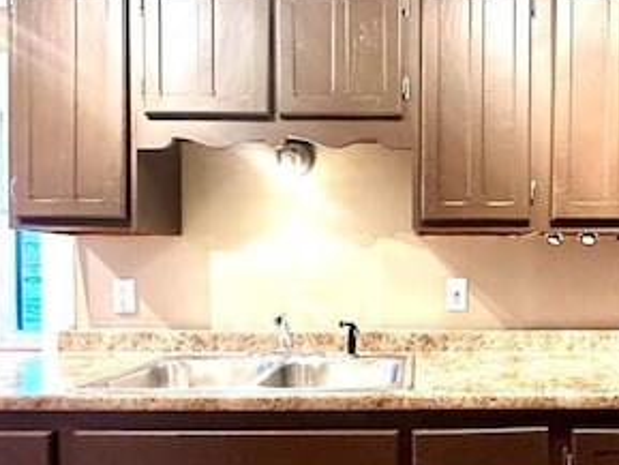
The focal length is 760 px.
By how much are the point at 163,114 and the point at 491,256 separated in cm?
118

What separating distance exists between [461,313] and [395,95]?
0.83m

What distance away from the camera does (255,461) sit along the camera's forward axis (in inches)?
74.8

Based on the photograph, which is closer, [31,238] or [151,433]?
[151,433]

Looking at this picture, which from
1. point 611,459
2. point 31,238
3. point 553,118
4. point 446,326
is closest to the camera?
point 611,459

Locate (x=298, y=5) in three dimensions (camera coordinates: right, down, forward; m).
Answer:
(-0.02, -0.67, 2.35)

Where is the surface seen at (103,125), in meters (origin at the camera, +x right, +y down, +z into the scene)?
(-0.60, -0.31, 2.43)

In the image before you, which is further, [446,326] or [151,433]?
[446,326]

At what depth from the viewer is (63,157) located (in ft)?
8.04

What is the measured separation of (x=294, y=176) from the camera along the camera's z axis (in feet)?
8.95

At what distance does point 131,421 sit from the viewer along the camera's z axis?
76.9 inches

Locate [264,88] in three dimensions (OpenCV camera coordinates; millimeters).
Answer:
(-123, -424, 2350)

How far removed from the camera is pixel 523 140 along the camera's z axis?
226 cm

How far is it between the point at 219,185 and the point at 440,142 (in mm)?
857

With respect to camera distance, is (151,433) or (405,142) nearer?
(151,433)

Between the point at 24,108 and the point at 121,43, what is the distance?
349 millimetres

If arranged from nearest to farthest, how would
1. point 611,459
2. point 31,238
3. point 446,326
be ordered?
point 611,459, point 446,326, point 31,238

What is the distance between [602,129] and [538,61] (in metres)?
0.29

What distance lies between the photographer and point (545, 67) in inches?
88.8

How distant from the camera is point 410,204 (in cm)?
268

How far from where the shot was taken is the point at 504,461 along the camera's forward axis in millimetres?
1834

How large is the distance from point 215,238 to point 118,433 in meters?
0.96

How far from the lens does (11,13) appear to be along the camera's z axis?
2.49 meters
